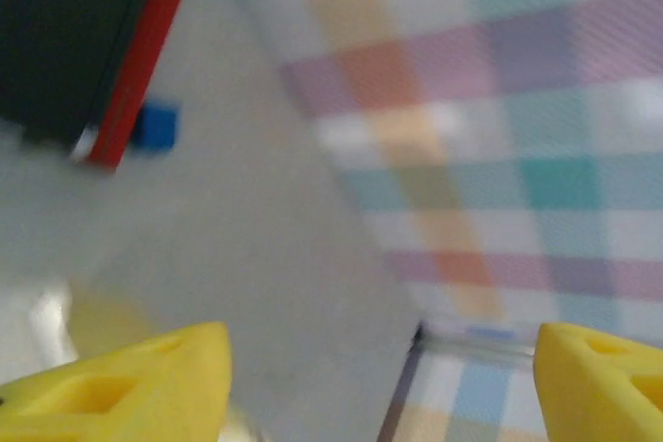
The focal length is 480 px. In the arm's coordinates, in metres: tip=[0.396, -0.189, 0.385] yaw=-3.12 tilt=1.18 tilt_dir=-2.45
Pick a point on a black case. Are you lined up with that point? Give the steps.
Black case: pixel (67, 11)
Where the gripper would land, going straight down: left of the image
Error right in the image ≈ 0.079 m
Error up in the image ≈ 0.177 m
Image right, in the arm's axes = (cos(yaw), sin(yaw)) = (cos(-3.12), sin(-3.12)) = (-1.000, -0.022)
Image up, in the arm's axes = (-sin(yaw), cos(yaw)) = (0.022, -1.000)
Move = error right × image right + error up × image up = 0.079 × (-1.000, -0.022) + 0.177 × (0.022, -1.000) = (-0.075, -0.179) m
New position = tip + move = (0.396, -0.189) + (-0.075, -0.179) = (0.321, -0.368) m
Distance to move = √((-0.075)² + (-0.179)²) = 0.194 m
Lined up (within 0.02 m)? 0.194 ≥ 0.02, so no
